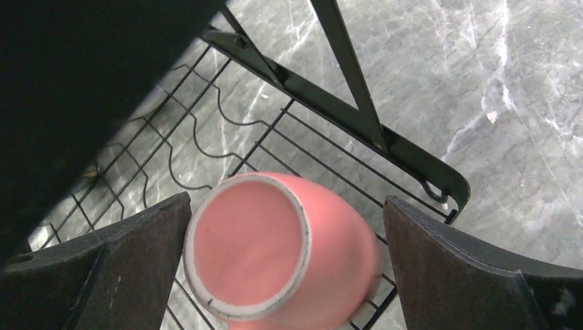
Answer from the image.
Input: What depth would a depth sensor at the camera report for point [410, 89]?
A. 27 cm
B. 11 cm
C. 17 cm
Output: A
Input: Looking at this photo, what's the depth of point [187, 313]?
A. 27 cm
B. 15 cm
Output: A
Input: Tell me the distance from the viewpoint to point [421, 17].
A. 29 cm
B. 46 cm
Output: A
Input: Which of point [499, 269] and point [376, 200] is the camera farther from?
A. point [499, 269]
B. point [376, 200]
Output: B
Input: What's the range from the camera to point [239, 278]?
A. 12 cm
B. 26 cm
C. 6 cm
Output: A
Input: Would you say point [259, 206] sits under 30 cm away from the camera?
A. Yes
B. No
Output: A
